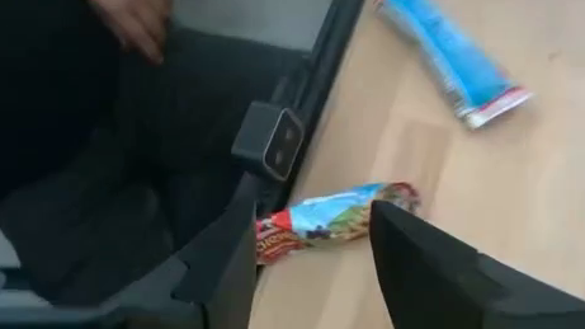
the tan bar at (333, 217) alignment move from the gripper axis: right 2.2 centimetres and down 7.4 centimetres
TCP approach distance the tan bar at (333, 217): 13.1 centimetres
